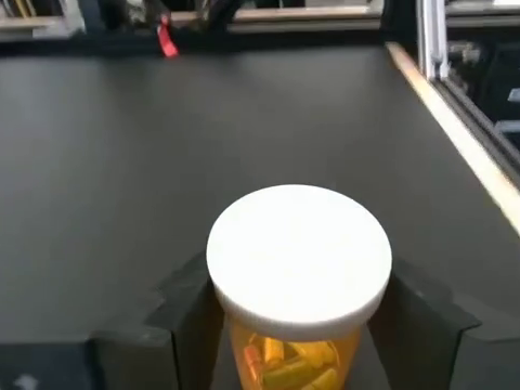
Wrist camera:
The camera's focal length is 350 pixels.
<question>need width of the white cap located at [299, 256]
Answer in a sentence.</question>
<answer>The width across the white cap located at [299, 256] works out to 4.2 centimeters.</answer>
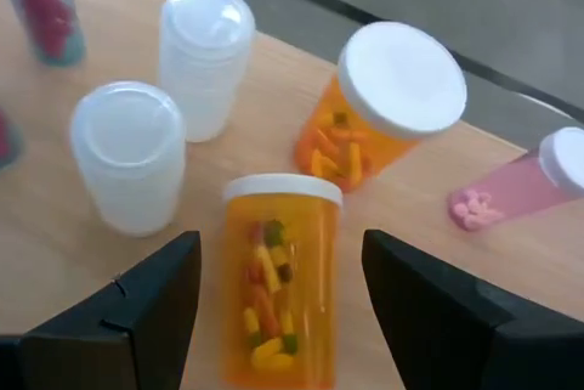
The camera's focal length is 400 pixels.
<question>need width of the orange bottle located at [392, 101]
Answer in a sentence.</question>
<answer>The width across the orange bottle located at [392, 101] works out to 3.8 centimeters.</answer>
